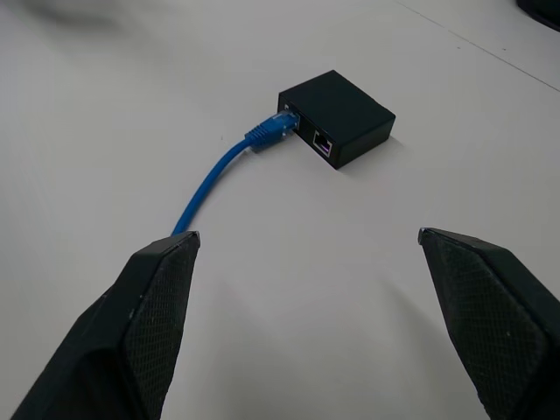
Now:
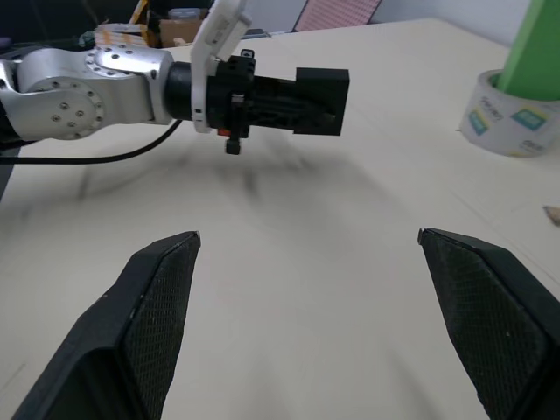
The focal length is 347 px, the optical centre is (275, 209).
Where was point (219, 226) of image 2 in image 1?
[141, 15]
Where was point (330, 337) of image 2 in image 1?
[269, 73]
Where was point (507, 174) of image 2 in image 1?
out of view
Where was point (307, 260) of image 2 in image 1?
[236, 29]
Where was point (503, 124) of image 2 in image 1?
out of view
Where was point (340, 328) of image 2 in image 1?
[276, 66]
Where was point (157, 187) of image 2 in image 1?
out of view
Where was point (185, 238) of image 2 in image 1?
on the gripper
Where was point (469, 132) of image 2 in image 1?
out of view
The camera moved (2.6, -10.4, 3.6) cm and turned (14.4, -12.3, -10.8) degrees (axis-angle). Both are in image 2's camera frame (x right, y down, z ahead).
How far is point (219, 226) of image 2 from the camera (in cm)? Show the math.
Same point in image 1: (141, 15)
Lens distortion: small
With the camera's turn undone = (141, 15) rotated by (-14.4, 12.3, 10.8) degrees = (255, 111)
Disparity in y = 111 - 226 = -115 px
Pixels from centre = 111 - 209 = -98 px
Depth = (focal length · move down - pixels from centre · move ahead) / disparity = (347 · (-10.4) - (-98) · 3.6) / (-115) = (-3608.8 - (-352.8)) / (-115) = -3256 / (-115) = 28.3 cm
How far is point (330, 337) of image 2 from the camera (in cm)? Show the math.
Same point in image 1: (269, 73)
Lens distortion: small
With the camera's turn undone = (269, 73) rotated by (-14.4, 12.3, 10.8) degrees = (359, 172)
Disparity in y = 172 - 337 = -165 px
Pixels from centre = 172 - 209 = -37 px
Depth = (focal length · move down - pixels from centre · move ahead) / disparity = (347 · (-10.4) - (-37) · 3.6) / (-165) = (-3608.8 - (-133.2)) / (-165) = -3475.6 / (-165) = 21.1 cm
